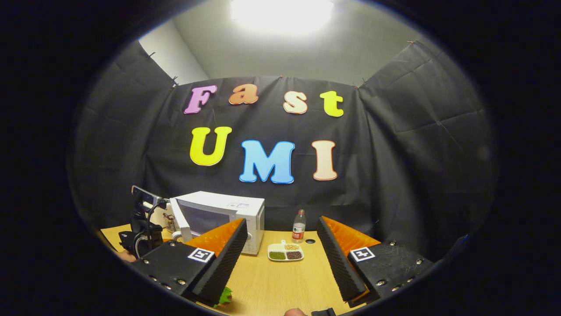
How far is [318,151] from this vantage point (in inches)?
35.73

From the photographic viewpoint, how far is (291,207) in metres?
0.84

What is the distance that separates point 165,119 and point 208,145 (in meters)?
0.58

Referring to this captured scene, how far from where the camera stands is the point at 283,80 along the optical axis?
99.7 centimetres

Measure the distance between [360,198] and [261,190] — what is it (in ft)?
2.18

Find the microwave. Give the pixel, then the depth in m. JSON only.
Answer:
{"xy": [228, 210], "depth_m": 0.500}

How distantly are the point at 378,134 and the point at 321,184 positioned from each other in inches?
22.51

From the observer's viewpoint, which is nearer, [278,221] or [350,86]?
[278,221]

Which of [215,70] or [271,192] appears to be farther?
[215,70]

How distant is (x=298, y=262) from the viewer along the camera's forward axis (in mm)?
430

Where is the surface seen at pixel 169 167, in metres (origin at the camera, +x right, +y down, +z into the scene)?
(-0.861, 0.059, 0.823)

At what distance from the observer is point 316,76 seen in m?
2.02

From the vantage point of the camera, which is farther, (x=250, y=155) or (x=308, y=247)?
(x=250, y=155)

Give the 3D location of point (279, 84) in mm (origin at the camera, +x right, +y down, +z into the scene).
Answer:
(-18, -708, 988)

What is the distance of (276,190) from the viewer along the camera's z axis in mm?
861

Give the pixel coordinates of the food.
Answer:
(225, 296)

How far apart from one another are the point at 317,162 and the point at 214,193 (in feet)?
2.30

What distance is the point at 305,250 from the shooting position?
0.54 meters

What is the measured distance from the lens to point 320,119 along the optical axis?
37.30 inches

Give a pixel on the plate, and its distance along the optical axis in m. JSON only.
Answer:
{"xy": [285, 252], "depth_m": 0.497}
